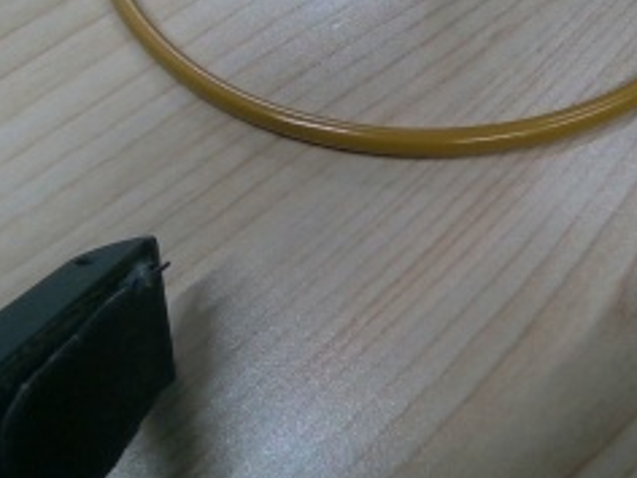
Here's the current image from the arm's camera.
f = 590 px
Prompt: In the actual world, the surface at column 20, row 239 is how far from the surface at column 206, row 403 in cm? Roughly is fine.
Response: 5

Prompt: From this vantage point, how far off is the surface at column 206, row 403 in cm? Roughly is fine.
Response: 9

Prompt: Is it the case that the surface at column 20, row 239 lies farther from the camera than the surface at column 149, row 341? Write 1 for yes and 0 for no.
Response: 1

Prompt: Find the depth of the surface at column 217, row 203. I need it in cm. Roughly is fine.
Response: 11

